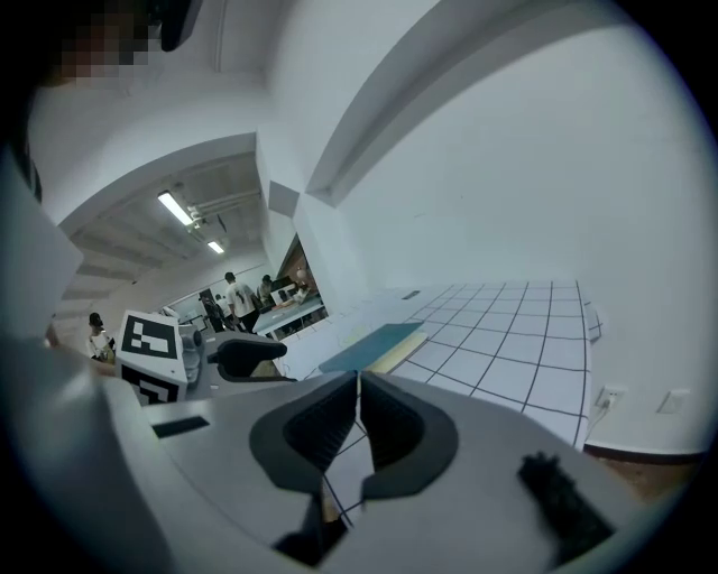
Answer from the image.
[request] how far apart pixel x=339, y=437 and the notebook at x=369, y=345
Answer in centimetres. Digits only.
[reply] 28.3
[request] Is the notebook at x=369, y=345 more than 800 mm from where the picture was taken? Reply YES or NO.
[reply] NO.
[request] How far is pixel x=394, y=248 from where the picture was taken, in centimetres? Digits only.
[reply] 75.3
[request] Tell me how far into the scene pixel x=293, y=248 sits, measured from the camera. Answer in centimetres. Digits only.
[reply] 209.3
